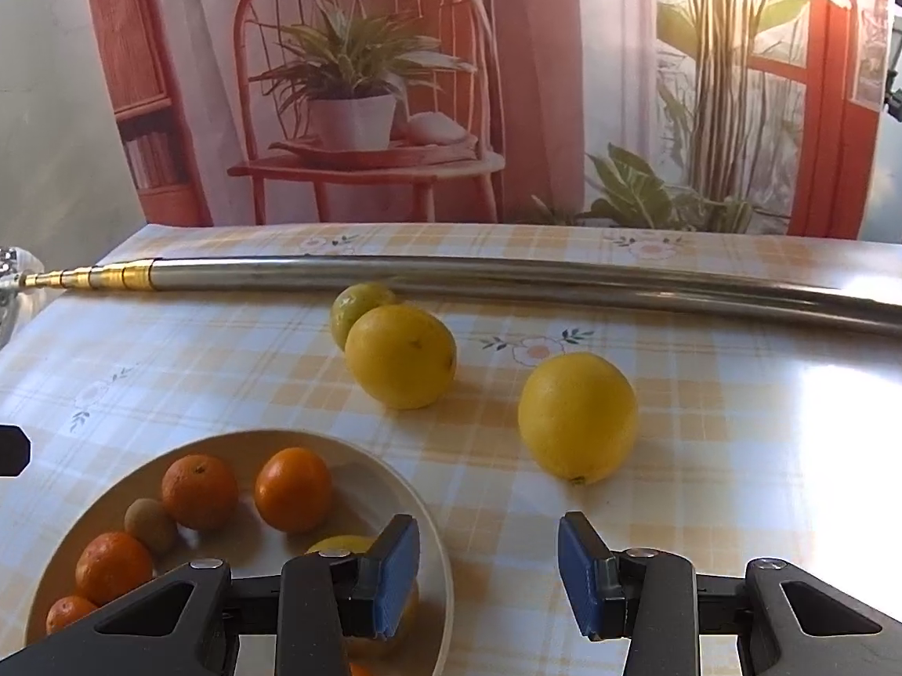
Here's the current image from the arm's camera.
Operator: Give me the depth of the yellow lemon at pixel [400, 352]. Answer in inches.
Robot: Around 11.5 inches
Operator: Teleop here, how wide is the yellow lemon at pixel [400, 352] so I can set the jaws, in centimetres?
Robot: Around 5.9 centimetres
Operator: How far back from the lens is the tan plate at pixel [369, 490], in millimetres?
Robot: Around 257 millimetres
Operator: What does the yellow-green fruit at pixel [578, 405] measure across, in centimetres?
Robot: Around 5.3 centimetres
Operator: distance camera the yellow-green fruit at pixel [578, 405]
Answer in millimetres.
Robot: Around 244 millimetres
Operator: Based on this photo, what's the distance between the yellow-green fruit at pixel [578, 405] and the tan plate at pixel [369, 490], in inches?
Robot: Around 3.9 inches
